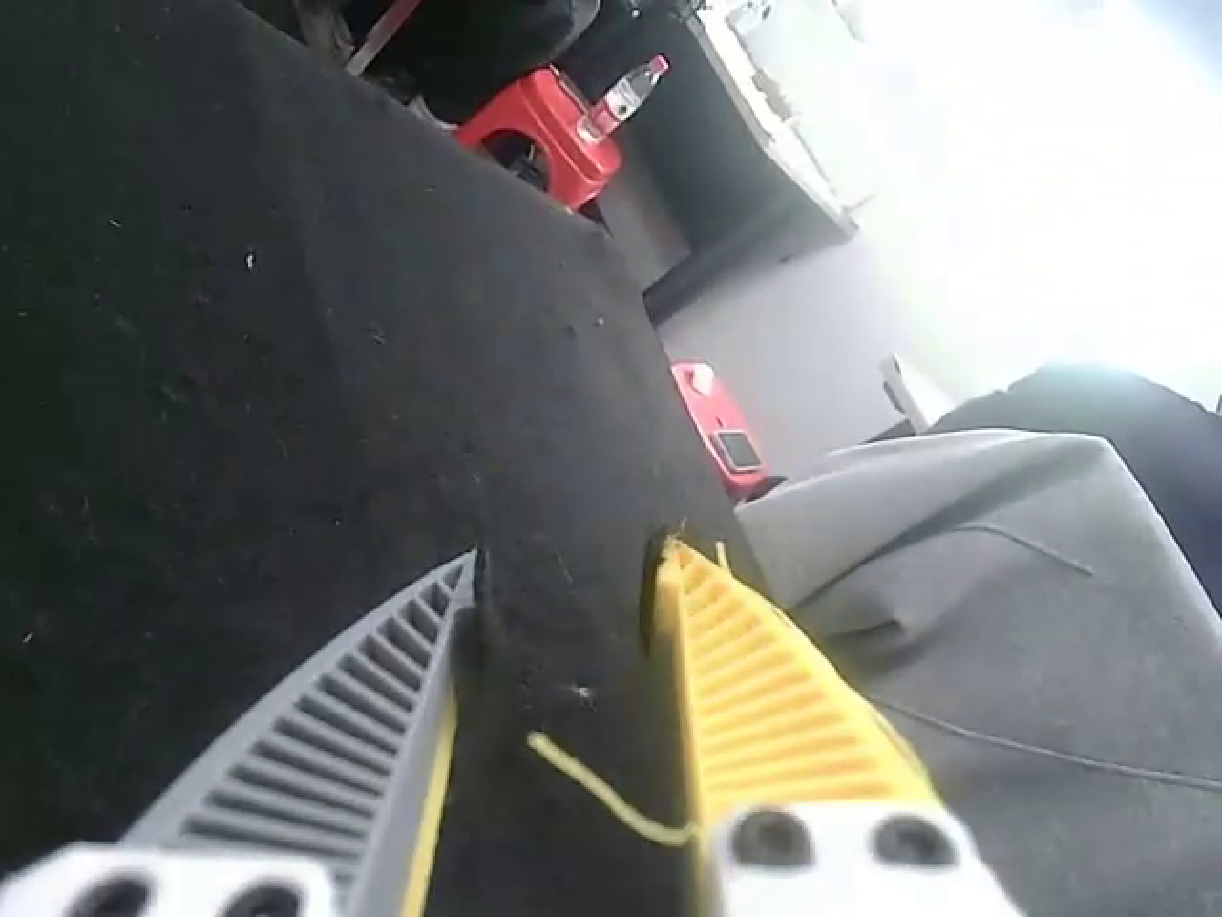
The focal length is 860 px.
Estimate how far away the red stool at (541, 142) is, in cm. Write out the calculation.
Real span ≈ 29.0 cm
Edges: (499, 95), (591, 199)
Span in the image = sqrt((591 - 499)^2 + (199 - 95)^2) = 139 px
Distance from the camera = focal length * real span / span in the image = 860 * 29.0 / 139 = 179.4 cm
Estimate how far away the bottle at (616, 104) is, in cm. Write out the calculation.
Real span ≈ 23.7 cm
Edges: (583, 138), (664, 57)
Span in the image = sqrt((664 - 583)^2 + (138 - 57)^2) = 115 px
Distance from the camera = focal length * real span / span in the image = 860 * 23.7 / 115 = 177.2 cm
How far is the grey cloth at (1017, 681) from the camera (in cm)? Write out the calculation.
Real span ≈ 21.9 cm
Edges: (923, 757), (1179, 554)
Span in the image = sqrt((1179 - 923)^2 + (757 - 554)^2) = 327 px
Distance from the camera = focal length * real span / span in the image = 860 * 21.9 / 327 = 57.6 cm
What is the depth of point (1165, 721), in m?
0.57
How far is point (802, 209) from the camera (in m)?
2.40
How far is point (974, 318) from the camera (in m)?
2.31
